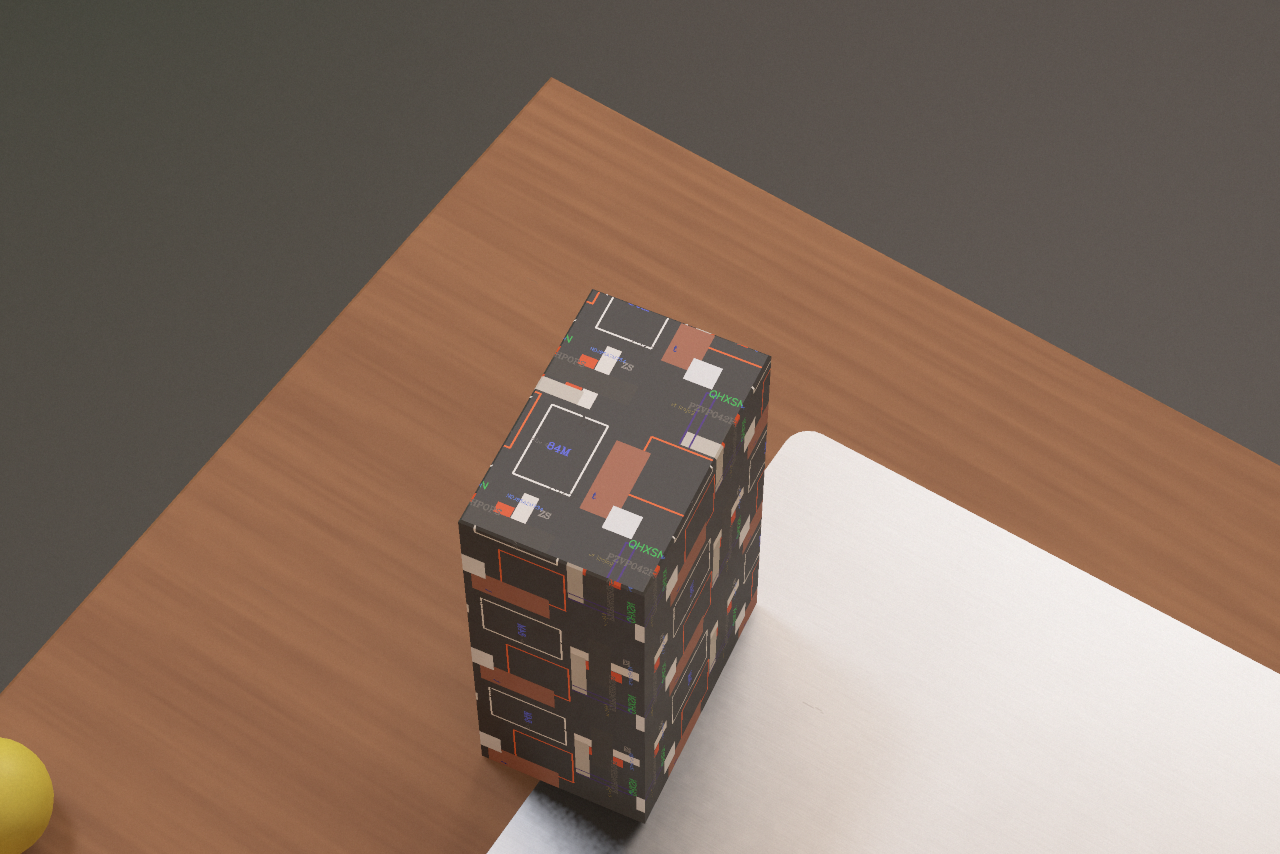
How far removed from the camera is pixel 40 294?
1973 mm

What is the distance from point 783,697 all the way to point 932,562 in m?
0.08

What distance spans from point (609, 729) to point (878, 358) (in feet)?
0.74

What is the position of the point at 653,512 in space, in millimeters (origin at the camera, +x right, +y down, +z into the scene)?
(4, 26, 948)

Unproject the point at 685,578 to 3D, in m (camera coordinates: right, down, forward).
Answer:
(0.015, 0.049, 0.980)

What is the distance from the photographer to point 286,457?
1.15 meters

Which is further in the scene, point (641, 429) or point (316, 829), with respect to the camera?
point (316, 829)

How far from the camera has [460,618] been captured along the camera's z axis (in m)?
1.11

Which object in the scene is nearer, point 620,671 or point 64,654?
point 620,671

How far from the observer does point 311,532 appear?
113.3 cm

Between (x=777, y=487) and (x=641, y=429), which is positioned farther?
(x=777, y=487)

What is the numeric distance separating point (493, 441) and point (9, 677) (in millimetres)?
754

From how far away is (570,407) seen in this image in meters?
0.97

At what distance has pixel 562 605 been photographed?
0.96m

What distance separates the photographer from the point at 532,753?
1.06 m

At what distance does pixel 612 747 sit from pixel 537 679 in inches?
1.51

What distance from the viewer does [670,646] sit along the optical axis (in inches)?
39.26
